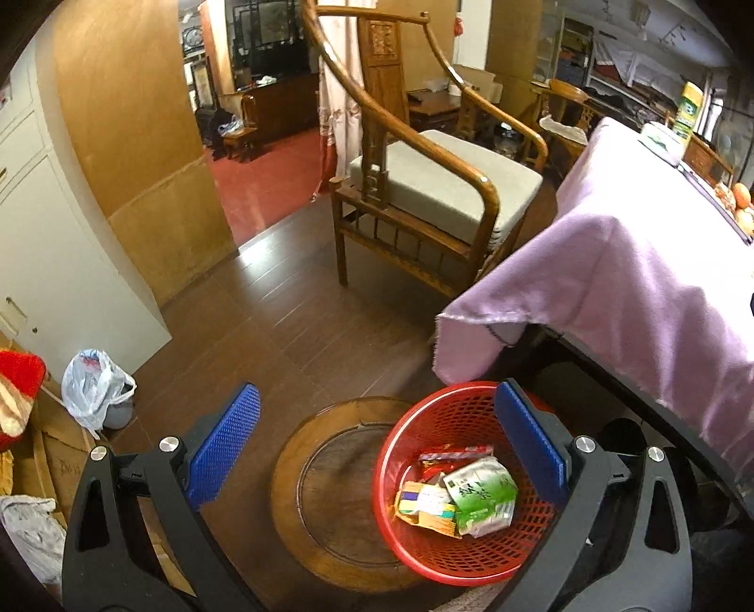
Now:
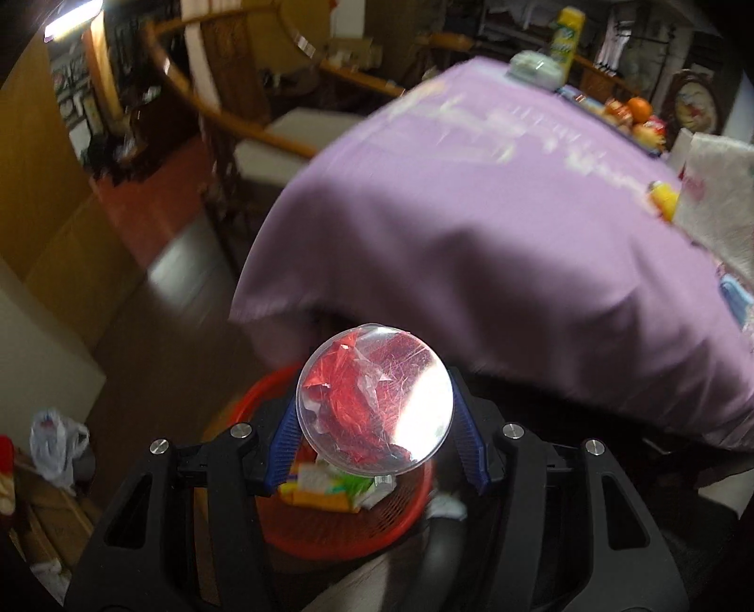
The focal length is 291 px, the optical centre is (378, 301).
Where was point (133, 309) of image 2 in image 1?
[217, 280]
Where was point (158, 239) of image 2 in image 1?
[253, 221]
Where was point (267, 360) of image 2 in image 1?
[440, 371]
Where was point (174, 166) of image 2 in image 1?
[280, 156]
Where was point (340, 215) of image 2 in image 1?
[622, 249]
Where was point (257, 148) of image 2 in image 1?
[399, 155]
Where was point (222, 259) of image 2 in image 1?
[325, 257]
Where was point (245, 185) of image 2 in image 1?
[387, 188]
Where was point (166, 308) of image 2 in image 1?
[254, 288]
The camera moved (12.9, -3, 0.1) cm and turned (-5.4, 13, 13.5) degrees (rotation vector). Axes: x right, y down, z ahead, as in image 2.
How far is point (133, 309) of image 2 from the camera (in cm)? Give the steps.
Match in image 1: (217, 280)
Lens distortion: too large to triangulate
Depth by eye ≈ 96.1 cm
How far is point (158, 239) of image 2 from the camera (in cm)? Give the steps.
Match in image 1: (253, 221)
Lens distortion: too large to triangulate
Depth by eye ≈ 136.2 cm
